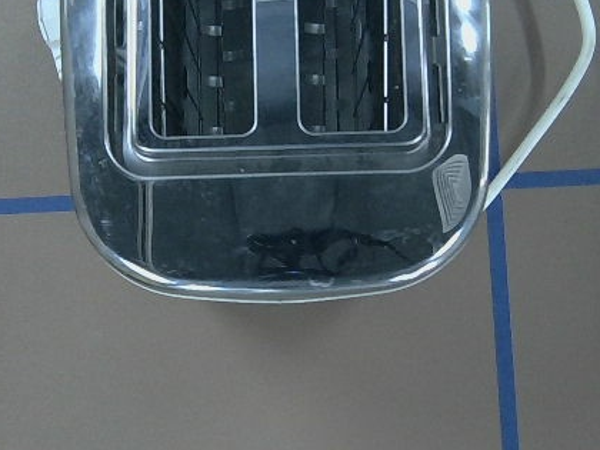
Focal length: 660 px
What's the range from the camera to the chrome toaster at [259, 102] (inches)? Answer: 9.3 inches or so.
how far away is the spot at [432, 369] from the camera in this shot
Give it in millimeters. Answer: It's about 409 millimeters away.
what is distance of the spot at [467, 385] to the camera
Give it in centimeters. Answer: Somewhere near 40.8 centimeters.
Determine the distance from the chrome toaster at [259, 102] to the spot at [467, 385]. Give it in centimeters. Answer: Close to 25.2 centimeters.
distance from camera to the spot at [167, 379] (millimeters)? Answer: Looks like 405 millimeters.
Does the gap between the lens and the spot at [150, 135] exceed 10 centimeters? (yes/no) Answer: Yes
